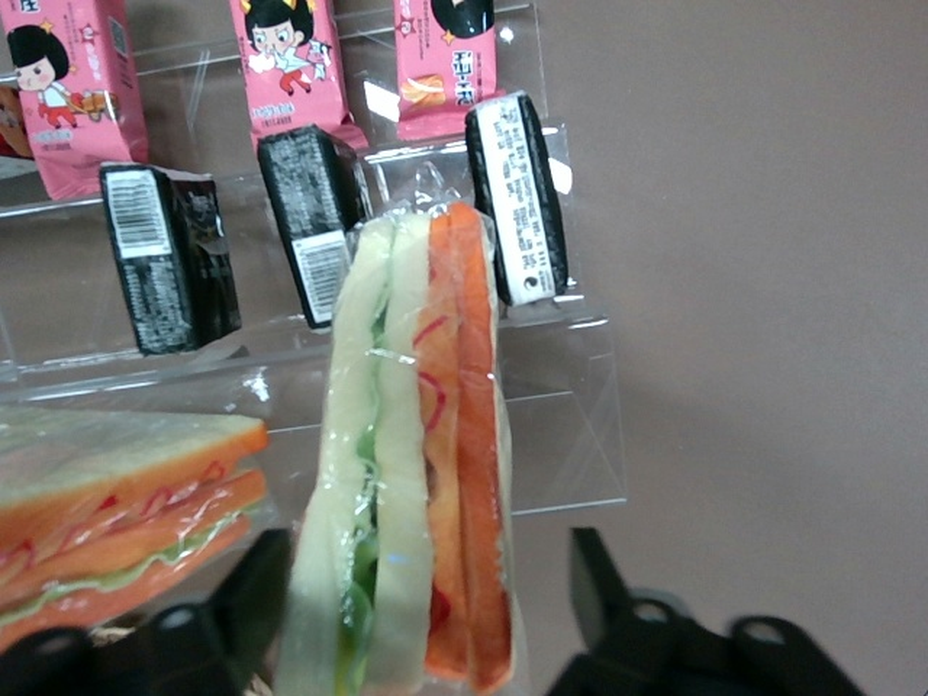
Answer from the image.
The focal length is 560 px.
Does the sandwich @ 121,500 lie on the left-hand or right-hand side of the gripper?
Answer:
Hmm, left.
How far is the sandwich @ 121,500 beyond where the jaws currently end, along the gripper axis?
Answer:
The sandwich @ 121,500 is 0.010 m ahead.
